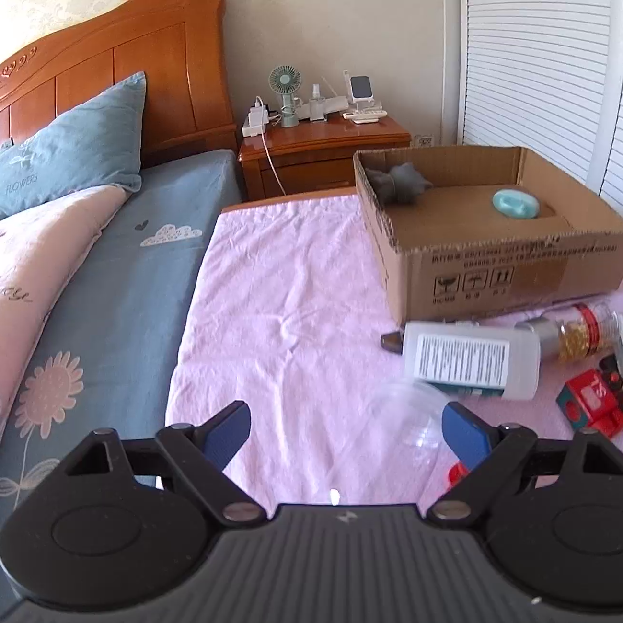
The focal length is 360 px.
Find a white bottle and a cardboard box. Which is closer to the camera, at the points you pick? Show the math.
White bottle: pixel (455, 358), depth ≈ 19.7 cm
Cardboard box: pixel (453, 258), depth ≈ 24.5 cm
Compare the depths: 19.7 < 24.5
Closer to the camera: white bottle
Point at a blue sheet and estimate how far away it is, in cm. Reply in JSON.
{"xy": [115, 325], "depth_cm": 44.5}
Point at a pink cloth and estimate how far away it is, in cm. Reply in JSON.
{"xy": [288, 317], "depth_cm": 31.3}
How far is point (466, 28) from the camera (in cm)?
90.7
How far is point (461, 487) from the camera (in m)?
0.067
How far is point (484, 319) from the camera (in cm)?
29.4
